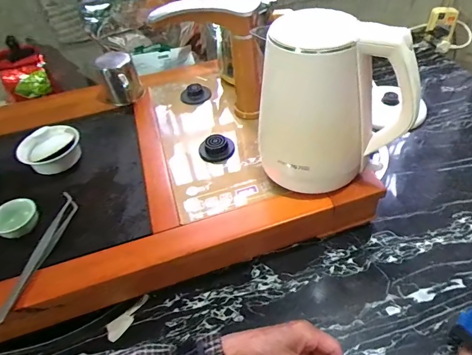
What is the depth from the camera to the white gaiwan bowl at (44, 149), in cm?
61.3
